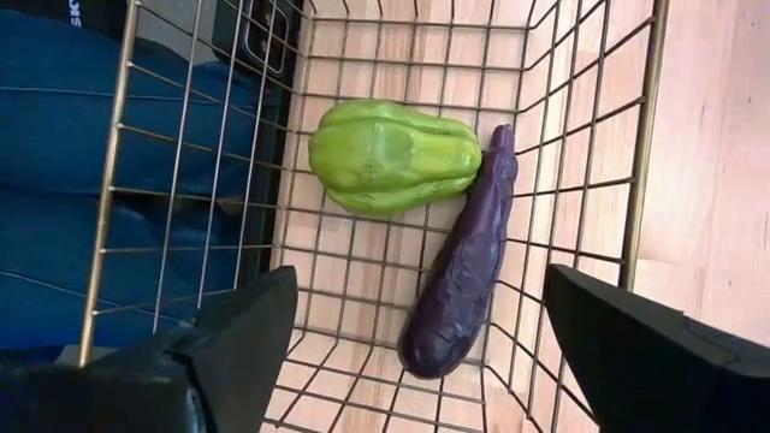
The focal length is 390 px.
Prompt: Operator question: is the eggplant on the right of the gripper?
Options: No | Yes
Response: Yes

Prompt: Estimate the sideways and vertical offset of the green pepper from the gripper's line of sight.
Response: Left 0.6 cm; up 0.9 cm.

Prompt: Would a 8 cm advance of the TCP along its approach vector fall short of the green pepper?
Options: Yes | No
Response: Yes

